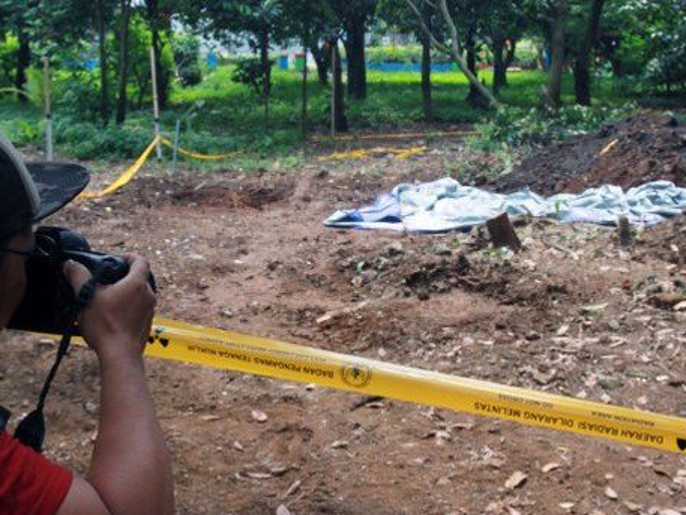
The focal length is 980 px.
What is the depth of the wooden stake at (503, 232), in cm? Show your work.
Edges: (500, 213), (516, 251)
Actual size ≈ 31.2 cm
Size in pixels = √((516 - 500)² + (251 - 213)²) = 41 px
Distance from the camera = focal length × actual size / size in pixels = 980 × 31.2 / 41 = 745.8 cm
